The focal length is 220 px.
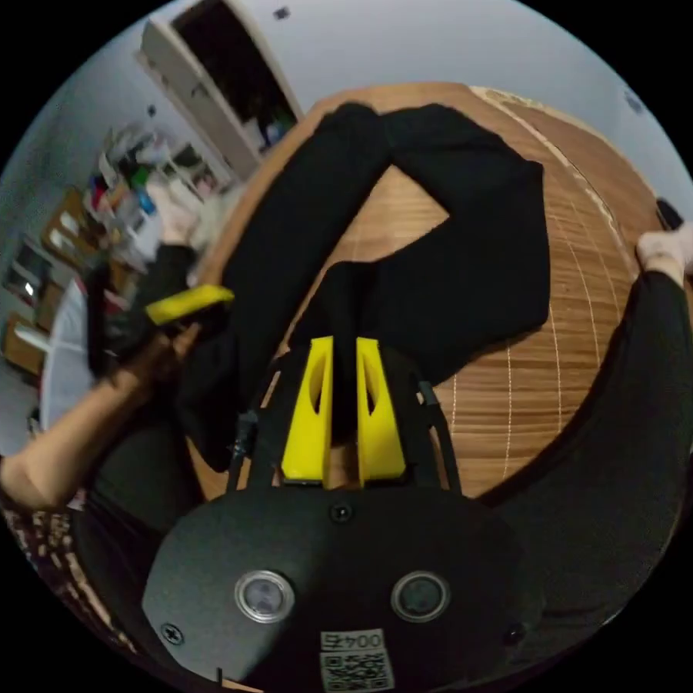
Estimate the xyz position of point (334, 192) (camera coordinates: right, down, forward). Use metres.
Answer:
(-0.023, -0.298, 0.359)

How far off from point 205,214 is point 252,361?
2.734 feet

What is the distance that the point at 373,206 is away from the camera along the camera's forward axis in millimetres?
358

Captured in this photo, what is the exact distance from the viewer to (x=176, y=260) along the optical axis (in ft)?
1.75

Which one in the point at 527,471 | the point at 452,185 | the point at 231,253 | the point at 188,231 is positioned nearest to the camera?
the point at 527,471

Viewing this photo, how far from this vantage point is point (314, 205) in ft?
1.19

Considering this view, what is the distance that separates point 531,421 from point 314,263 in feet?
1.25

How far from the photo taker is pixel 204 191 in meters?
1.96

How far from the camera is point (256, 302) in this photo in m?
0.34

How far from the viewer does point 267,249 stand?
373mm

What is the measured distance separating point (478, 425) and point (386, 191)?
0.43 metres

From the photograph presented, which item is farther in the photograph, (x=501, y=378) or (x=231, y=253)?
(x=231, y=253)

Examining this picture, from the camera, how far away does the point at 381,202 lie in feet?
1.17

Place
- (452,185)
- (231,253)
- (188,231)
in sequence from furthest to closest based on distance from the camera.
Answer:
(188,231) > (231,253) > (452,185)

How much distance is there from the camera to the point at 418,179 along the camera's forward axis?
1.107 feet

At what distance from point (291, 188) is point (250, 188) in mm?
268

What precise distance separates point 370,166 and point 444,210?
0.19m

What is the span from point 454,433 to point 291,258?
359mm

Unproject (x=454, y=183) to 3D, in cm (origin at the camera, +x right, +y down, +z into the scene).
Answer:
(19.0, -28.7, 28.8)

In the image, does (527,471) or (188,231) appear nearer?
(527,471)

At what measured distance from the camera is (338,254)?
0.34 metres

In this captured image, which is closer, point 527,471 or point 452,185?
point 527,471

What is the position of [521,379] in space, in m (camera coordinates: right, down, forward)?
(0.211, 0.039, 0.209)
